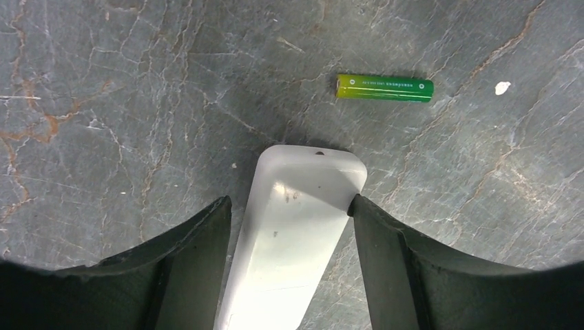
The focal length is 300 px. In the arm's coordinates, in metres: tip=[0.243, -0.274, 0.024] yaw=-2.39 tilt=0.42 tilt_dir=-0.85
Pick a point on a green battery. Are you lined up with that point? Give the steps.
Green battery: pixel (370, 87)
Where the gripper would land: (292, 204)
Error right in the image ≈ 0.034 m
Error up in the image ≈ 0.057 m
Image right, in the arm's axes = (cos(yaw), sin(yaw)) = (cos(-2.39), sin(-2.39)) = (-0.731, -0.683)
Image up, in the arm's axes = (-sin(yaw), cos(yaw)) = (0.683, -0.731)
Move = error right × image right + error up × image up = 0.034 × (-0.731, -0.683) + 0.057 × (0.683, -0.731) = (0.014, -0.065) m
Target = tip + move = (0.243, -0.274) + (0.014, -0.065) = (0.257, -0.339) m
Length of the move = √(0.014² + (-0.065)²) = 0.066 m
Lined up (within 0.02 m)? 0.066 ≥ 0.02, so no
